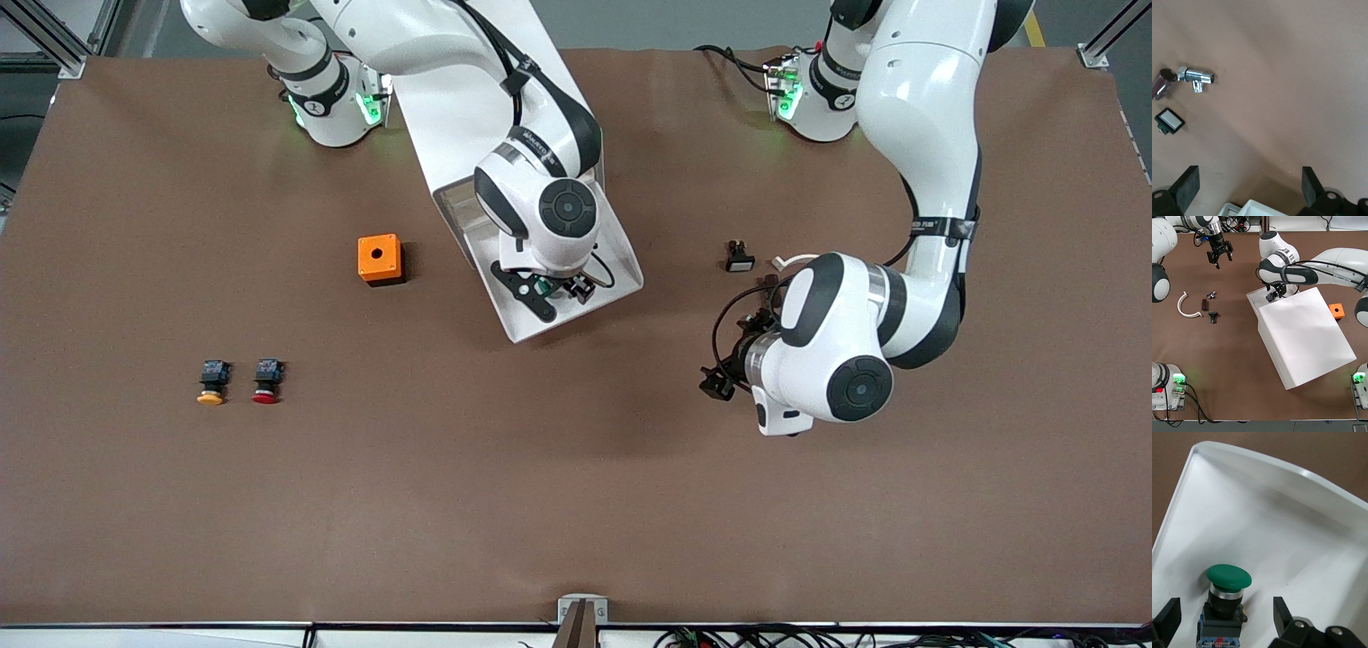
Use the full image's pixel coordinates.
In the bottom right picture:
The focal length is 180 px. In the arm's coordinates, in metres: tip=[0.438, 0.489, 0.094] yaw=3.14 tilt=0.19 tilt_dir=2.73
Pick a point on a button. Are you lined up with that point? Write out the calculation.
Button: pixel (1228, 580)
Spot straight below the gripper: (1226, 602)
Offset right in the image ≈ 0.000 m
Offset up in the image ≈ 0.028 m
Image right, in the arm's axes = (cos(yaw), sin(yaw)) = (cos(3.14), sin(3.14)) = (-1.000, 0.002)
Image up, in the arm's axes = (-sin(yaw), cos(yaw)) = (-0.002, -1.000)
Move = offset right × image right + offset up × image up = 0.000 × (-1.000, 0.002) + 0.028 × (-0.002, -1.000) = (0.000, -0.028) m
New position = tip + move = (0.438, 0.489) + (0.000, -0.028) = (0.438, 0.461) m
Length of the move = √(0.000² + (-0.028)²) = 0.028 m
Lined up (within 0.02 m)? 0.028 ≥ 0.02, so no
